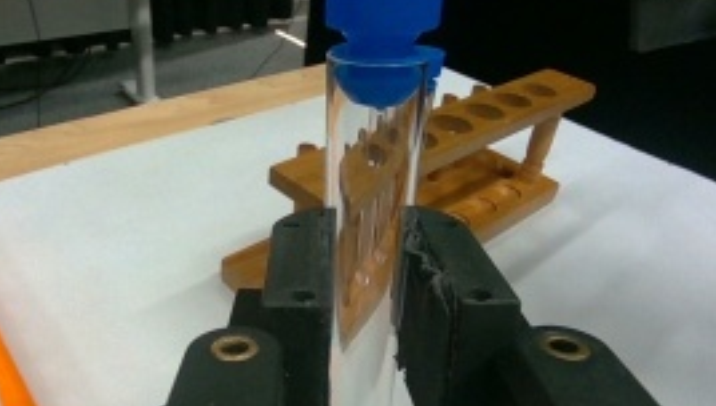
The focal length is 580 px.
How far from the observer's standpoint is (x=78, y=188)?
0.354 metres

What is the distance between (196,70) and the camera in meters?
2.129

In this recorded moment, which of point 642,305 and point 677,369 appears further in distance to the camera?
point 642,305

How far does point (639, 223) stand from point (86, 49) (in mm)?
2146

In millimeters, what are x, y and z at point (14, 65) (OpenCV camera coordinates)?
(-1199, -482, 1944)

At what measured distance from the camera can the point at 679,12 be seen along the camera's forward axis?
0.249 metres

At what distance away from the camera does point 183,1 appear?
226.5 cm

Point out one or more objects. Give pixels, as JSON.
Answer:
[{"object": "clear test tube", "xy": [372, 249]}]

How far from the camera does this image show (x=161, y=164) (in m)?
0.392

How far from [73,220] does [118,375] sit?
0.124 metres

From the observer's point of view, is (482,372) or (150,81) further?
(150,81)

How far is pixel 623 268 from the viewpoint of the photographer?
1.215ft

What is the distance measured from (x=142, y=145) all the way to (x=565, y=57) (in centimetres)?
90.8

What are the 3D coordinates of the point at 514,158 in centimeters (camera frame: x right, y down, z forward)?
(12.4, -3.5, 48.0)

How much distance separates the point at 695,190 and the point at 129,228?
0.424 meters

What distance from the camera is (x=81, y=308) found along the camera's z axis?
0.270 meters

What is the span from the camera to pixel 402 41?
0.222ft

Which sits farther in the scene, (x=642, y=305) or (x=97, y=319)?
(x=642, y=305)
